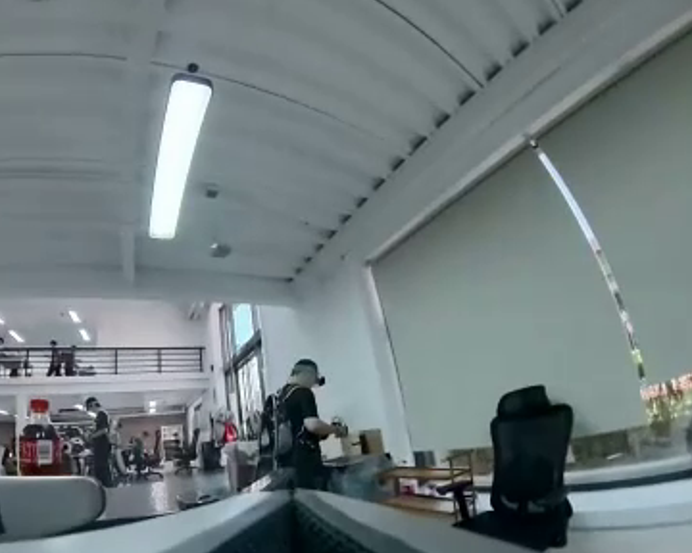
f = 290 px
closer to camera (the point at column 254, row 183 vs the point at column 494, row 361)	the point at column 494, row 361
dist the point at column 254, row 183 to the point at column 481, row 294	6.2 feet
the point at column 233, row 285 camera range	11.0 feet
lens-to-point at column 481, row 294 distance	6.9 feet
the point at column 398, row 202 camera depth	8.4 feet
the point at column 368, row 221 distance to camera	9.1 feet
